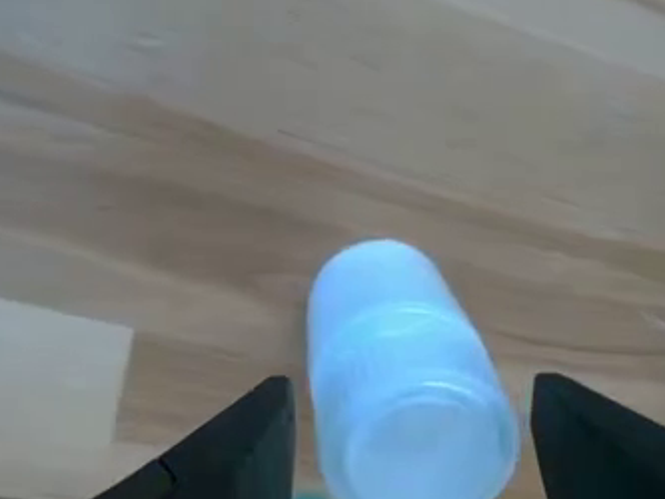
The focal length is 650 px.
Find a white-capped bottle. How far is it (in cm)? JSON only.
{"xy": [402, 388], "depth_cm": 9.8}
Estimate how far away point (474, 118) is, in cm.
14.4
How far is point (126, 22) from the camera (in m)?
0.13
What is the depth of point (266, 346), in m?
0.16
